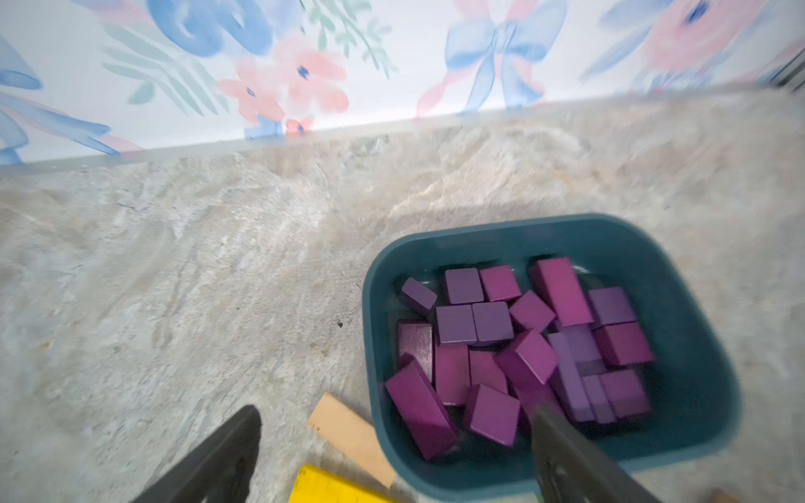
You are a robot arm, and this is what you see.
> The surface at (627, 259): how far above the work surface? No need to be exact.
0.05 m.
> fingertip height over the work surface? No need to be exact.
0.15 m.
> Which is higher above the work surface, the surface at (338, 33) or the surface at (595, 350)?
The surface at (338, 33).
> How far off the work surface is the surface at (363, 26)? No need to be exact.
0.09 m.
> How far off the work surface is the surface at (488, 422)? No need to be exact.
0.04 m.
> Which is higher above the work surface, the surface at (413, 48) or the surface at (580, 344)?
The surface at (413, 48).
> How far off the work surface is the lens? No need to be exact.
0.26 m.
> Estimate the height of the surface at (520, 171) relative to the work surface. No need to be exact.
0.00 m.
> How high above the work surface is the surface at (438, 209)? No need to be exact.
0.00 m.
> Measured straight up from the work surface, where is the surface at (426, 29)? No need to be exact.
0.09 m.
